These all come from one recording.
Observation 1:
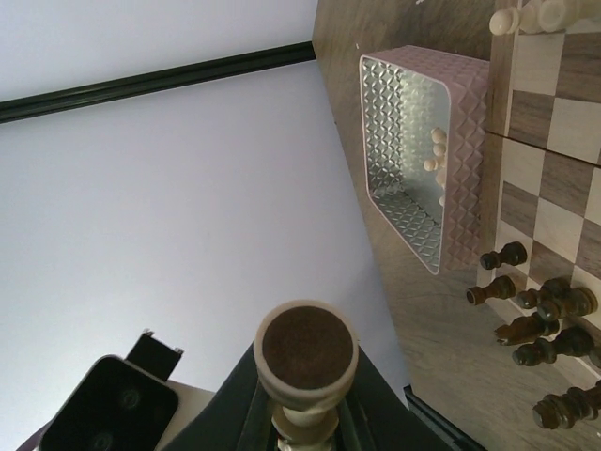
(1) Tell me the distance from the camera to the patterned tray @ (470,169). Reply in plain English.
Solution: Around 271 mm.
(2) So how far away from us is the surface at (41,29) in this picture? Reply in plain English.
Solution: 576 mm, roughly.
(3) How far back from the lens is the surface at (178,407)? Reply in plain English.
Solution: Maybe 170 mm.
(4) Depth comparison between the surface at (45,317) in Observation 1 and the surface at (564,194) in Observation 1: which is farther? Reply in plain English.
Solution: Probably the surface at (45,317) in Observation 1.
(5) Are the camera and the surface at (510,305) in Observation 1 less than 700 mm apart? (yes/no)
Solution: yes
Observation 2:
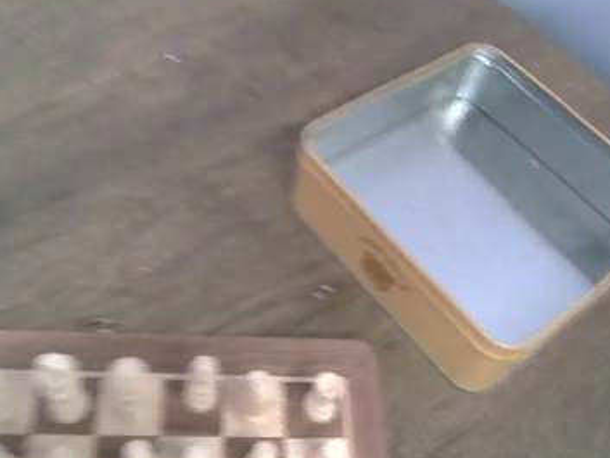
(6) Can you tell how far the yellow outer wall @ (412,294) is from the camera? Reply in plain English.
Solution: Somewhere near 384 mm.
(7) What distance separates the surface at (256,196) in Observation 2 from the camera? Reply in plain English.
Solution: About 453 mm from the camera.
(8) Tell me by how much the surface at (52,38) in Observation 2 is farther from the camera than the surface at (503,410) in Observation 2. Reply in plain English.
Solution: About 123 mm.
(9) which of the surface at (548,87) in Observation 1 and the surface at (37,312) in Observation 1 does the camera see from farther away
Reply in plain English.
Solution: The surface at (37,312) in Observation 1 is the more distant one.
